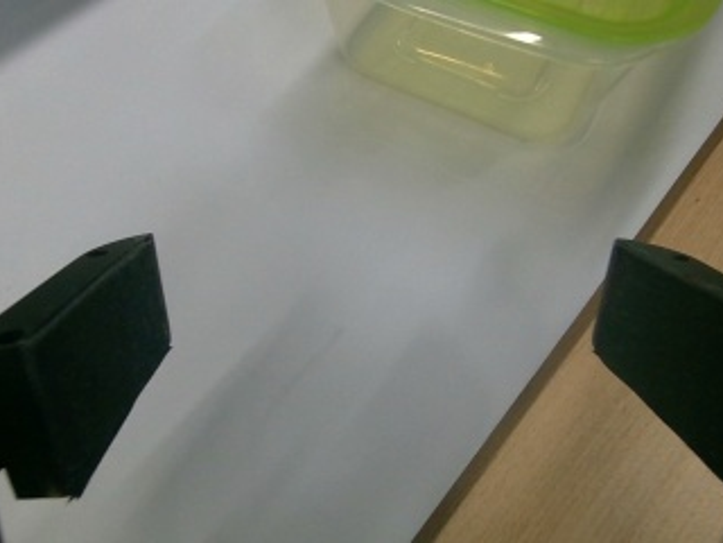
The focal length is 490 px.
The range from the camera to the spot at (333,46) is 0.178 m.
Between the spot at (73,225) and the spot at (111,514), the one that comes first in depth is the spot at (111,514).
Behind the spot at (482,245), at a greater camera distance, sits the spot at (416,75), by 0.028 m.
